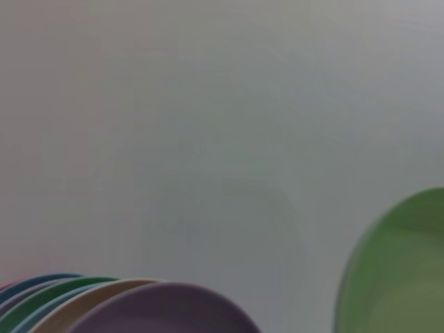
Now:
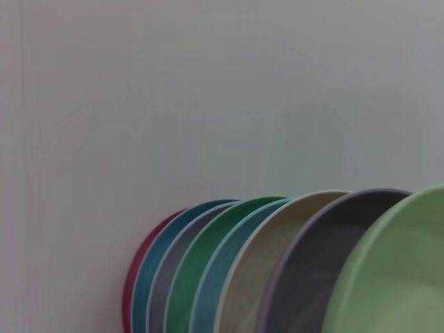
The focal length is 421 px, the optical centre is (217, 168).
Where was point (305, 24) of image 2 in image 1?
[188, 115]
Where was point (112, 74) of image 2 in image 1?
out of view
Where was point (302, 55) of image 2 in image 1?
[181, 143]
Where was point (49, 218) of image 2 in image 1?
out of view
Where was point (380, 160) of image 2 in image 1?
[239, 250]
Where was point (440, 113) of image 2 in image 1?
[297, 213]
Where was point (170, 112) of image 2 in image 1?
[36, 176]
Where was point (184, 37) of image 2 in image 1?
[66, 106]
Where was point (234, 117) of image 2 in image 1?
[104, 190]
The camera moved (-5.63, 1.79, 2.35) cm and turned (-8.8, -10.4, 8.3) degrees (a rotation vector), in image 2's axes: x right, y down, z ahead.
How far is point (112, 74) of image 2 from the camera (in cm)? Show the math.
In image 1: out of view, so can't triangulate
Depth by eye ≈ 40.8 cm
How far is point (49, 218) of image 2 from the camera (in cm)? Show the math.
In image 1: out of view, so can't triangulate
Depth by eye ≈ 38.5 cm
